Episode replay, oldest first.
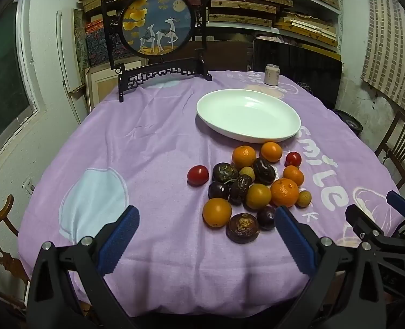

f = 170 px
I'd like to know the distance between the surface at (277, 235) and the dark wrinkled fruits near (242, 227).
2.2 in

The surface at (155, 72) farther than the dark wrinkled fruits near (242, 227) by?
15.9 in

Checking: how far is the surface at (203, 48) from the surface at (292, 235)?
29.4 in

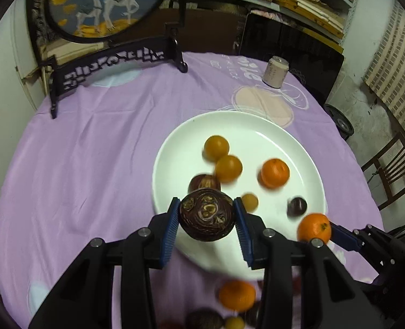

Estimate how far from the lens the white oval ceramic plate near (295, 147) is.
10.2 in

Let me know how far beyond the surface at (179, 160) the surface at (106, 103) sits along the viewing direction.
3.0 in

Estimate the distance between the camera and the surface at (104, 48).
11.2 in

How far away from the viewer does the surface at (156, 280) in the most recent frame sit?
5.9 in

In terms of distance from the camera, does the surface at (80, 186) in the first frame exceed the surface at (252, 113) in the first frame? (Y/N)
N

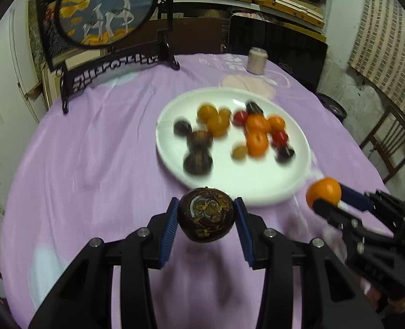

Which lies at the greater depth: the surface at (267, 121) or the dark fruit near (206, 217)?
the surface at (267, 121)

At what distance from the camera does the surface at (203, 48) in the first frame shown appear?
23.1 in

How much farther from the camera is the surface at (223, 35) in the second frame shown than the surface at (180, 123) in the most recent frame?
23.1 in

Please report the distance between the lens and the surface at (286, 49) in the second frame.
62.1 in

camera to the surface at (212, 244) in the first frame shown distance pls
7.1 in

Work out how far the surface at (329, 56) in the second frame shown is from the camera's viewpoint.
32.3 in

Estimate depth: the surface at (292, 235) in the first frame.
3.1 in

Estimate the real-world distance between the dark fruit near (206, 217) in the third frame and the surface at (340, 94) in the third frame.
68.4 in

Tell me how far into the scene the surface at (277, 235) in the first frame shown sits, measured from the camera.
7.3 in

